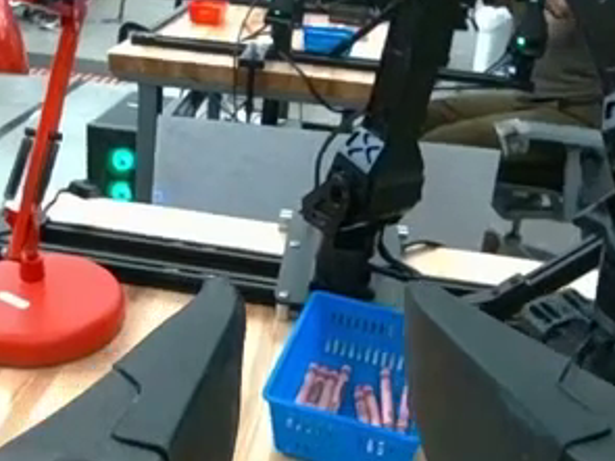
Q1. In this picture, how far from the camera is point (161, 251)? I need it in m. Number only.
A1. 0.71

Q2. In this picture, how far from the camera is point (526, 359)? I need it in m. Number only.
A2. 0.08

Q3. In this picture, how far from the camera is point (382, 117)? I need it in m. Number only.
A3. 0.57

